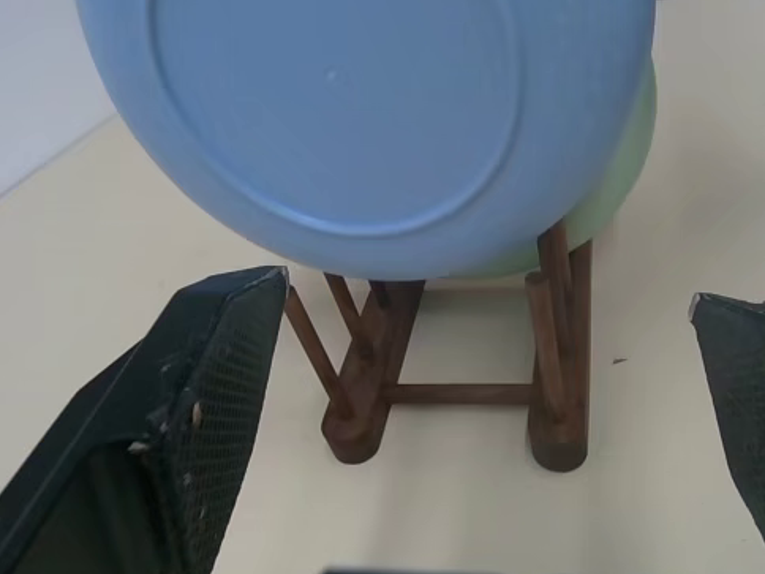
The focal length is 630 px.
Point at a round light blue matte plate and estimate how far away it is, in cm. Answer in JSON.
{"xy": [383, 76], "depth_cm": 14.7}
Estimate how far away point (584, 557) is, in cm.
22.7
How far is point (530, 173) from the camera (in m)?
0.161
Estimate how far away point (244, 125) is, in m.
0.162
